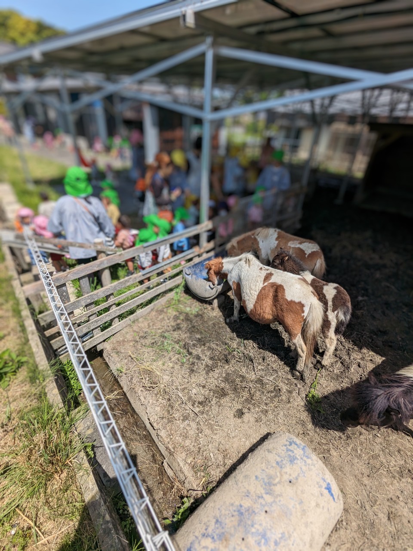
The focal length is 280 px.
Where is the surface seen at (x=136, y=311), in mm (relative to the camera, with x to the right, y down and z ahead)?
(-1053, 535, 4180)

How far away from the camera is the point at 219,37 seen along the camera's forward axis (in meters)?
4.54

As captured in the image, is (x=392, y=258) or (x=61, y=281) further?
(x=392, y=258)

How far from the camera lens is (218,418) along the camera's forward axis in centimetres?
298

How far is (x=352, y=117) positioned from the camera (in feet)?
42.6

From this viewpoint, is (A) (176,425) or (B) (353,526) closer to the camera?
(B) (353,526)

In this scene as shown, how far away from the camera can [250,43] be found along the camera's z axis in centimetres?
491

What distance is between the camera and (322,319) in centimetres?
321

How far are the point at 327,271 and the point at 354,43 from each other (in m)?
4.53

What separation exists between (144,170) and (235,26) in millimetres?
5930

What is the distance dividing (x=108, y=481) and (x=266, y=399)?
1.79 metres

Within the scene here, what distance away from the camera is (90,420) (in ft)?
9.87

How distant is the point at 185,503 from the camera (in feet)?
7.96

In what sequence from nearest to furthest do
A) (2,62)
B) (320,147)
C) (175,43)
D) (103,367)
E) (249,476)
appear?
1. (249,476)
2. (103,367)
3. (175,43)
4. (2,62)
5. (320,147)

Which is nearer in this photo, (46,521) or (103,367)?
(46,521)

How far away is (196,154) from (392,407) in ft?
22.8

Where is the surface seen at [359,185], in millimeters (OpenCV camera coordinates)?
(5925, -3485, 10781)

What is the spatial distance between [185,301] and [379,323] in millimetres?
3039

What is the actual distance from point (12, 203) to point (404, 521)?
11811mm

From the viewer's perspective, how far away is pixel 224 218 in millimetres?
5402

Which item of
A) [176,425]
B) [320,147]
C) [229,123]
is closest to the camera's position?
[176,425]

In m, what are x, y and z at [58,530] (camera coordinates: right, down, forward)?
(-1.24, 2.15, 2.34)

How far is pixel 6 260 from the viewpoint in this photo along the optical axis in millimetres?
6031
